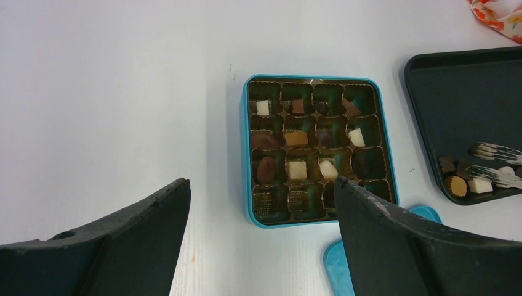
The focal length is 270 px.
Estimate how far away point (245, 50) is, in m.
0.395
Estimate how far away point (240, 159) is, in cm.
35.5
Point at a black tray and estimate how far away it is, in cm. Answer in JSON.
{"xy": [463, 83], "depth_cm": 45.3}
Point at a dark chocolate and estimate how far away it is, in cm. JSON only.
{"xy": [265, 172], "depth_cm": 33.5}
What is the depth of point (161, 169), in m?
0.335
